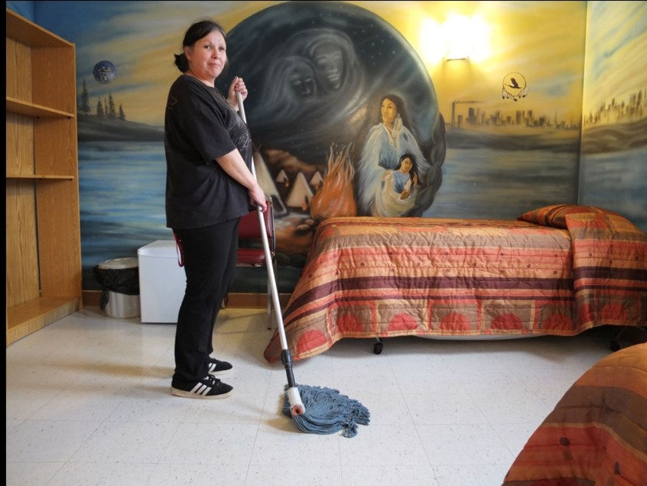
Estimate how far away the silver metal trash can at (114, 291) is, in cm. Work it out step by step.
Edge pixels: (117, 258), (117, 318)
Actual size ~ 35.7 cm
Size in the image = 318 - 258 = 60 px
Focal length ~ 500 px
Distance from the camera = focal length * actual size / size in the image = 500 * 35.7 / 60 = 297.5 cm
